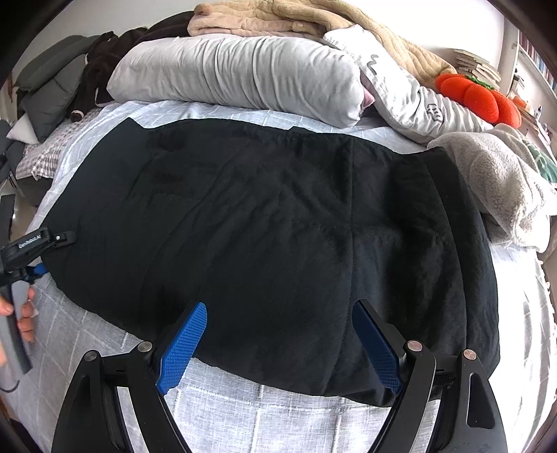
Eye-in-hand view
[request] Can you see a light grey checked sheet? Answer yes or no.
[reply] yes
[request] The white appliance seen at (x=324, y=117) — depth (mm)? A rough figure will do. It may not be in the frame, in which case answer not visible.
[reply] not visible
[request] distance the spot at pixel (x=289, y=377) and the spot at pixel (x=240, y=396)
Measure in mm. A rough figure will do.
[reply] 65
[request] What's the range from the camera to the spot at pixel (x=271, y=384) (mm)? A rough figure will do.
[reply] 121
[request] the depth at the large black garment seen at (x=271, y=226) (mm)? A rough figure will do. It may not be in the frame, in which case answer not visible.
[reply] 179
